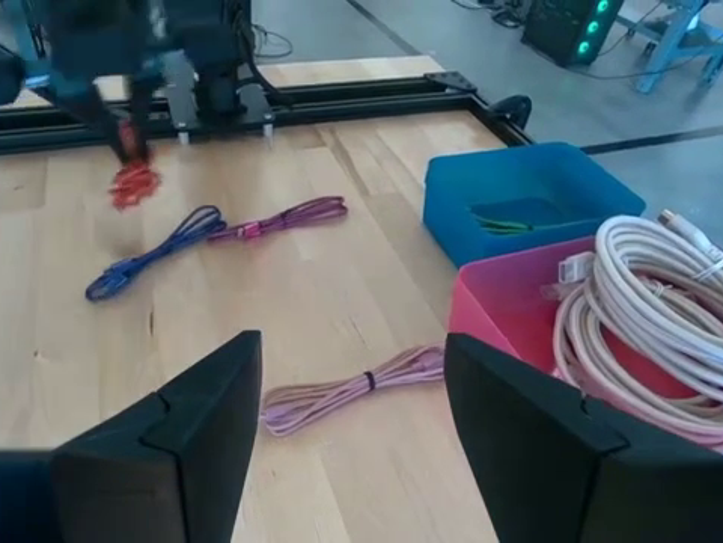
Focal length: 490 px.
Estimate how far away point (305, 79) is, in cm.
74.5
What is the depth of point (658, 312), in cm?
32.3
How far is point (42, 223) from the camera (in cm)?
48.2
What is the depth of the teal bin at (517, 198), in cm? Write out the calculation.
True size ≈ 20.1 cm
Edge pixels: (424, 217), (609, 173)
Size in pixels = sqrt((609 - 424)^2 + (217 - 173)^2) = 190 px
Depth = focal length * true size / size in pixels = 490 * 20.1 / 190 = 51.8 cm
